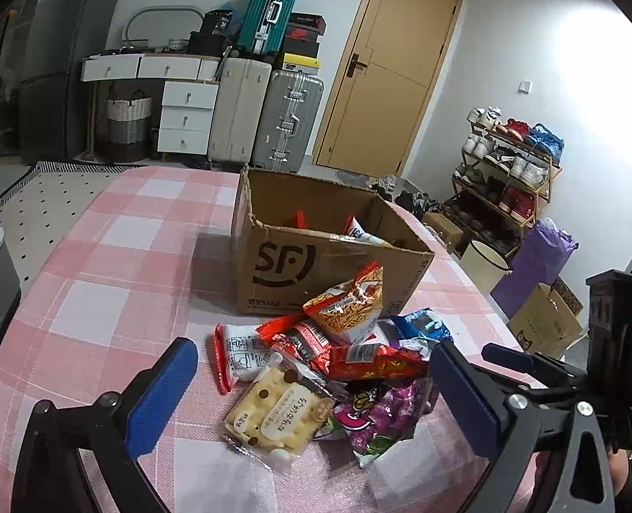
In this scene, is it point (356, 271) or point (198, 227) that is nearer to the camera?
point (356, 271)

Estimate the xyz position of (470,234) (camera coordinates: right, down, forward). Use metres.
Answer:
(1.283, -0.188, 2.084)

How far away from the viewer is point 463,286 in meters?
0.542

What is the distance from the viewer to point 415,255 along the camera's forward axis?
1.056 ft

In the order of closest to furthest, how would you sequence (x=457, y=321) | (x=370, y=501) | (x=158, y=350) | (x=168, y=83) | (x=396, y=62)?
(x=370, y=501), (x=158, y=350), (x=457, y=321), (x=168, y=83), (x=396, y=62)

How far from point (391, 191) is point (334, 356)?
2878mm

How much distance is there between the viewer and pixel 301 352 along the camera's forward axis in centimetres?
24.2

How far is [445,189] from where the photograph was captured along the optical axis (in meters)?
2.941

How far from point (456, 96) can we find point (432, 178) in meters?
1.142

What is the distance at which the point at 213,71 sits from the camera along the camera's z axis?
1742 mm

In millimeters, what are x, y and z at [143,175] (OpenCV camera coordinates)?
(-400, -191, 548)

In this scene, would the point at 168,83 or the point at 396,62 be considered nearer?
the point at 168,83

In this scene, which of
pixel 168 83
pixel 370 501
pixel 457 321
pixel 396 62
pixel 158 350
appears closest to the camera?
pixel 370 501

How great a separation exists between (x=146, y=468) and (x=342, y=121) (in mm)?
3306

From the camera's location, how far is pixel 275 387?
0.703 ft

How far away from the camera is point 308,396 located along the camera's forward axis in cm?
21.2

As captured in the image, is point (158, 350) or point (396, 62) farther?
point (396, 62)

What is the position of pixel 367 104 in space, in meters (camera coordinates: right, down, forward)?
(0.603, -1.769, 2.891)

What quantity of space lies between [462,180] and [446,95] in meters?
1.591

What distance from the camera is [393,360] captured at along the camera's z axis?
8.25 inches

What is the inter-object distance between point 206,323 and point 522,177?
226.9cm

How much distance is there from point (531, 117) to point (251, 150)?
2.639 metres

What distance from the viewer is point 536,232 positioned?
4.985 feet
